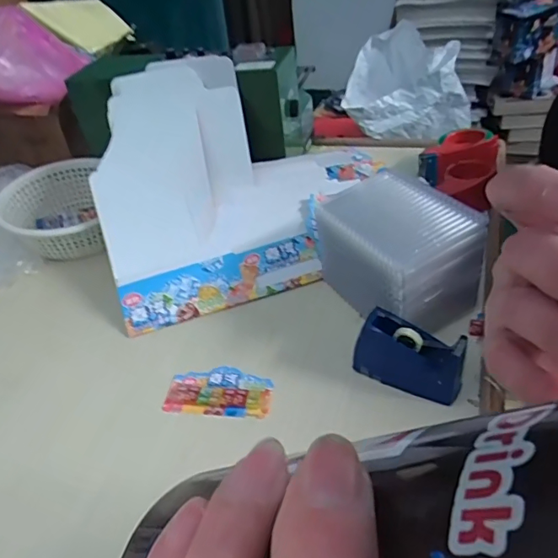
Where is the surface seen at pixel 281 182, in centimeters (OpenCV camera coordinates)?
(0.5, -17.8, 93.5)

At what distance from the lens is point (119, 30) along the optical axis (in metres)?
1.266

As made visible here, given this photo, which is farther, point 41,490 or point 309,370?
point 309,370

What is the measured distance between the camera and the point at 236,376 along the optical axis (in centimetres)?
70.8

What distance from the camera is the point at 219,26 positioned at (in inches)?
67.38

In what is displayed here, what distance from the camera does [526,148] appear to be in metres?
1.984

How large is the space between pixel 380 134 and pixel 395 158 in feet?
0.973

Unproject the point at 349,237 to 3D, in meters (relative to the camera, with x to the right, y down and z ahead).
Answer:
(0.095, -0.056, 0.685)

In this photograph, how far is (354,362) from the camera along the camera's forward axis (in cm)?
68.6

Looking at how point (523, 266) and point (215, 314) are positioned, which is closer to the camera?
point (523, 266)

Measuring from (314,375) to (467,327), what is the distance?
0.237 meters

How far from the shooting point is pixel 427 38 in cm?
193.4

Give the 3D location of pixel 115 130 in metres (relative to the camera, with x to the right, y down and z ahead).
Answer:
(-0.288, -0.263, 0.893)

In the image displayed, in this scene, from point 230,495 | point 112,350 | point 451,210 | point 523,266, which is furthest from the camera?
point 112,350

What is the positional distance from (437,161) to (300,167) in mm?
263

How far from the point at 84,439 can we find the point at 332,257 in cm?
42.5

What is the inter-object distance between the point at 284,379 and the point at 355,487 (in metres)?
0.633

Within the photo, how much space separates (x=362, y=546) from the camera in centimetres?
6.7

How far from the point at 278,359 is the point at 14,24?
2.777 ft

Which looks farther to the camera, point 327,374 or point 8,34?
point 8,34

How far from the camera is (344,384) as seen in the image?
68.0 centimetres

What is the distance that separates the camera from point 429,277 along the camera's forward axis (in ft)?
2.144

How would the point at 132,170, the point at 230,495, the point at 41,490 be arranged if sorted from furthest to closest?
the point at 132,170, the point at 41,490, the point at 230,495
